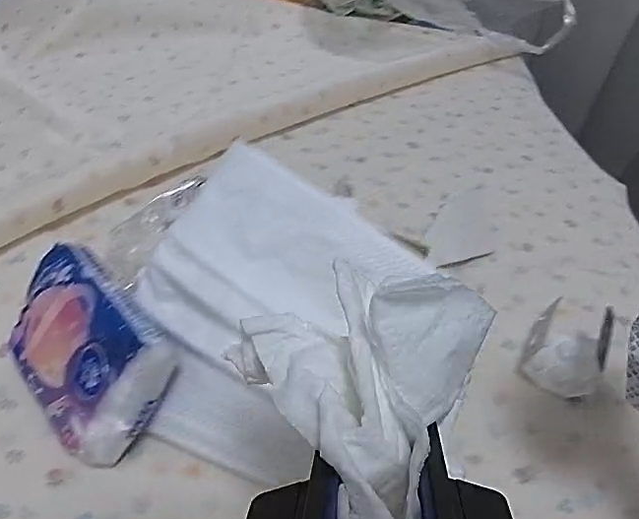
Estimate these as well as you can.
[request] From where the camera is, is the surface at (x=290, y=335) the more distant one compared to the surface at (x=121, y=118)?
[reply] No.
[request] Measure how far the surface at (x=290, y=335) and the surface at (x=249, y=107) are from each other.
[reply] The distance is about 300 mm.
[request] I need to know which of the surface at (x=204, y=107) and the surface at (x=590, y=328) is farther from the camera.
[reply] The surface at (x=204, y=107).
